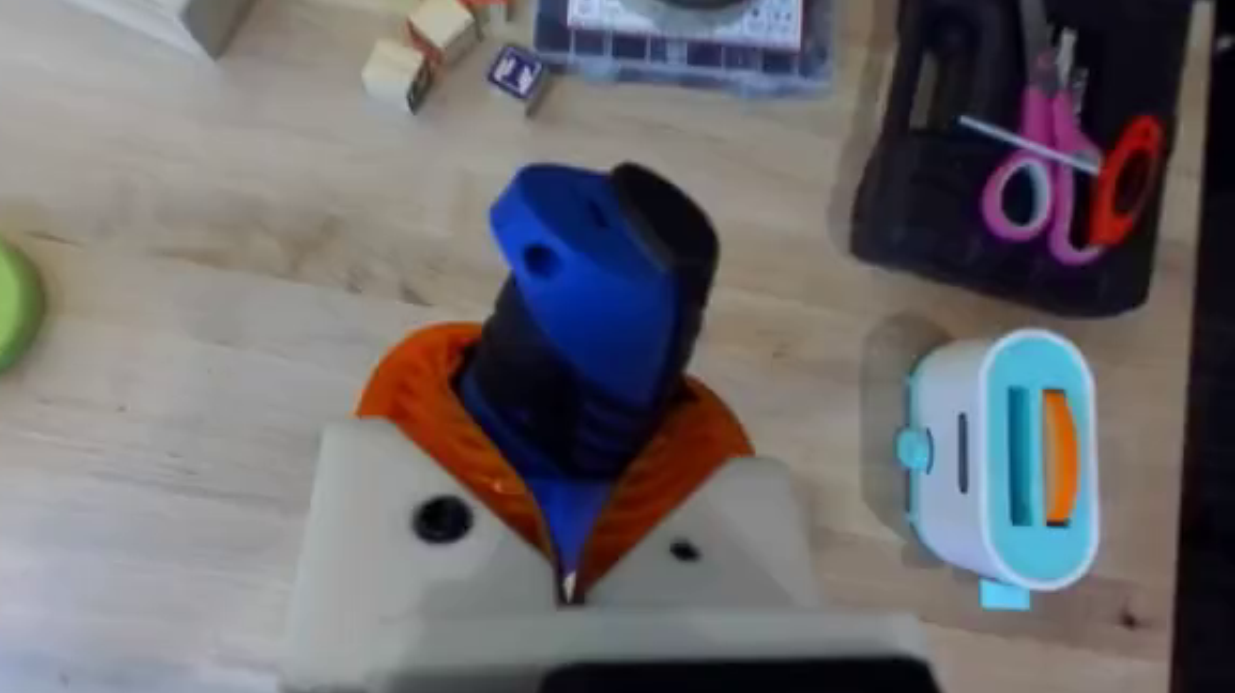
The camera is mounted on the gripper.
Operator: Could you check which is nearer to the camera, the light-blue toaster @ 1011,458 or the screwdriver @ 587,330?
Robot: The screwdriver.
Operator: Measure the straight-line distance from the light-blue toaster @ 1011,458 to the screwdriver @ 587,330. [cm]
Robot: 34.7 cm.
